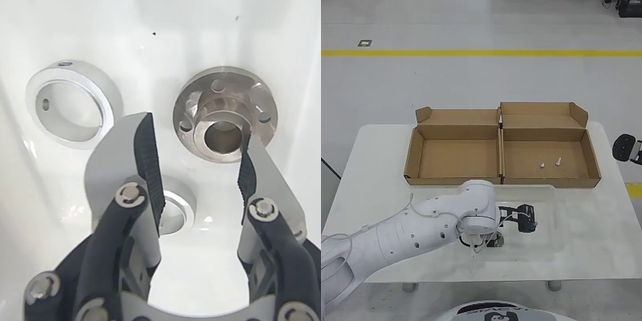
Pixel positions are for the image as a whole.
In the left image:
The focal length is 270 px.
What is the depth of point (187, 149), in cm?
15.4
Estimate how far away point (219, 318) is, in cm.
6.0
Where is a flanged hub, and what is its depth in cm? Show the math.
Pixel: (225, 119)
Endpoints: (179, 139), (268, 89)
Span in the image = √((268 - 179)² + (139 - 89)²) = 102 px
Physical span ≈ 5.4 cm
Depth = focal length · physical span / span in the image = 270 · 5.4 / 102 = 14.3 cm
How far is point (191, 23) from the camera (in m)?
0.127
